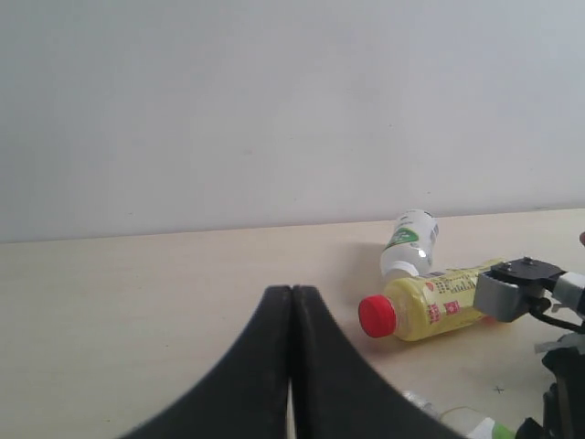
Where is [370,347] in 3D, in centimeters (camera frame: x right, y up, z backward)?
(8.1, -15.2, -46.1)

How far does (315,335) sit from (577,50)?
869 mm

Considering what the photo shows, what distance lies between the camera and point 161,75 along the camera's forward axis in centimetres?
60.2

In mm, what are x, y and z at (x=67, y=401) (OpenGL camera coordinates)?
(-186, -168, -379)

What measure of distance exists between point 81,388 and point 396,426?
406 mm

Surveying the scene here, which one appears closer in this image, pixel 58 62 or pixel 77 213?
pixel 58 62

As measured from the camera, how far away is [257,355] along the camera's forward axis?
0.268ft

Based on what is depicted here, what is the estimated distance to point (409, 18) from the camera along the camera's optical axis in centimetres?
66.2

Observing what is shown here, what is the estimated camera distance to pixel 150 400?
1.260 feet

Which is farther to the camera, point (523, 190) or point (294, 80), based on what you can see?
point (523, 190)

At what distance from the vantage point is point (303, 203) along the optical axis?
29.26 inches

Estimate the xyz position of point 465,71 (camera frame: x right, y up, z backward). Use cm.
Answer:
(27.9, 20.3, -72.5)

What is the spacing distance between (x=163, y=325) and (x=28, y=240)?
0.987ft

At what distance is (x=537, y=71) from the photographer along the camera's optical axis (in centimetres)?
75.9

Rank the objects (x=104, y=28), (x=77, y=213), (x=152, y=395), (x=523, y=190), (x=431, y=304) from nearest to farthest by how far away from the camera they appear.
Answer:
(x=152, y=395)
(x=431, y=304)
(x=104, y=28)
(x=77, y=213)
(x=523, y=190)

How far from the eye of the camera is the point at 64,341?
44.8 centimetres

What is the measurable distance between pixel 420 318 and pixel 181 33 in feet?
1.481

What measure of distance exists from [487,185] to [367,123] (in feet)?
0.935

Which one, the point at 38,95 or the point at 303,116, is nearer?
the point at 38,95

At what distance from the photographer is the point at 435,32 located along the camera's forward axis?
682 mm

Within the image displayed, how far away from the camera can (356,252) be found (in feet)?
2.159

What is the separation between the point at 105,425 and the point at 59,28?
1.476ft

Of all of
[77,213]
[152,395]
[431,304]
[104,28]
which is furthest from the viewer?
[77,213]
